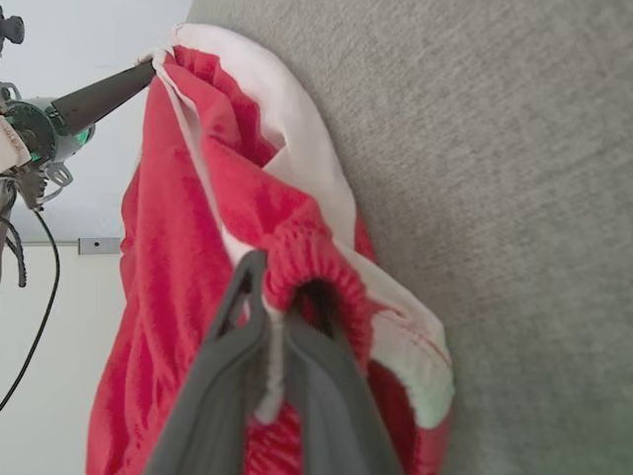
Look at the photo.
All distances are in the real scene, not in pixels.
A straight line from the point at column 316, row 15 to the point at column 521, row 291 would be 10.6 centimetres long.
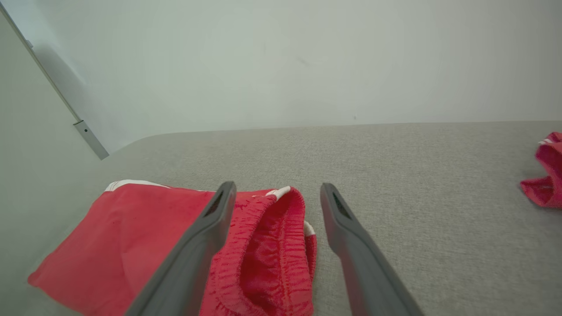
A straight line from the point at column 399, row 147 to the point at column 398, row 208 would be 11.5 centimetres long.
